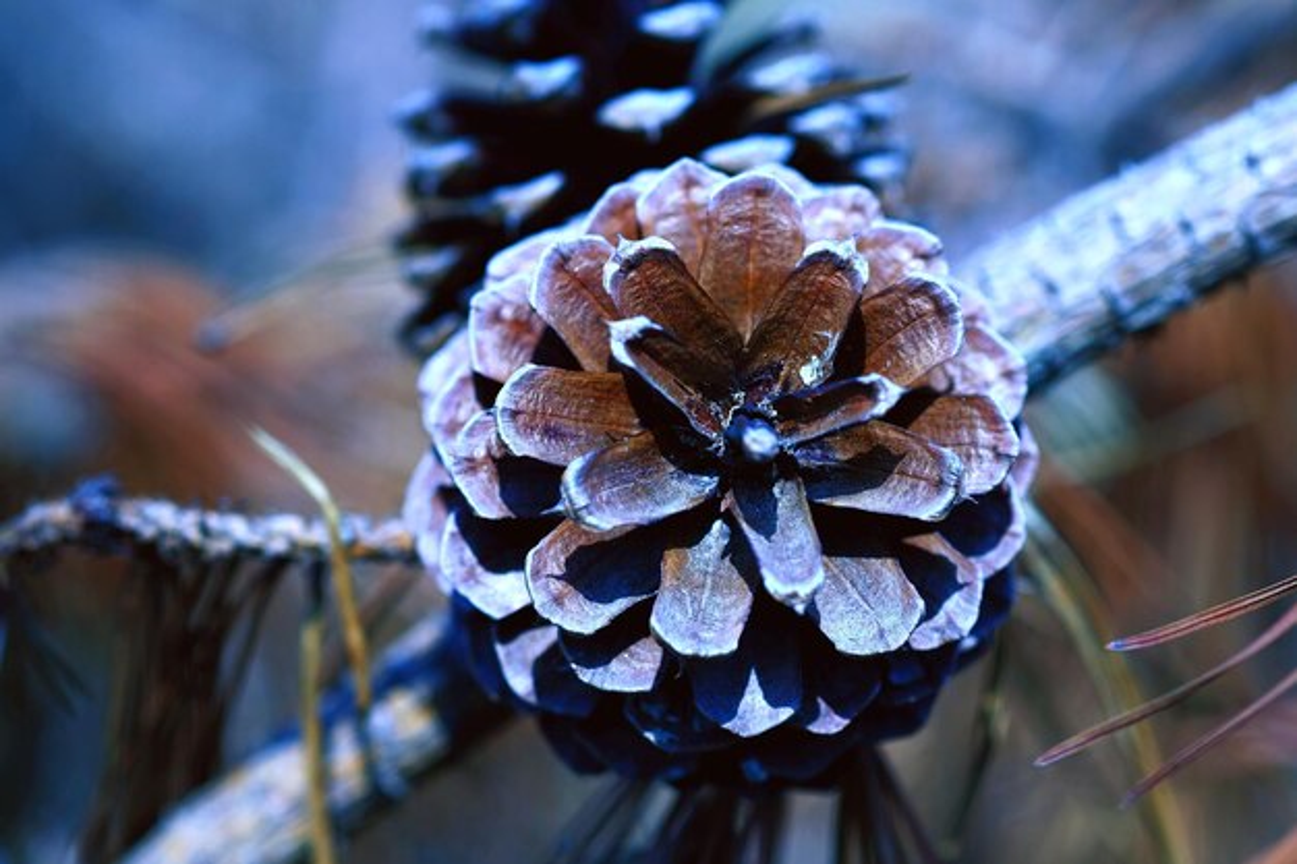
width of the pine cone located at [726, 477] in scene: 2.2 inches
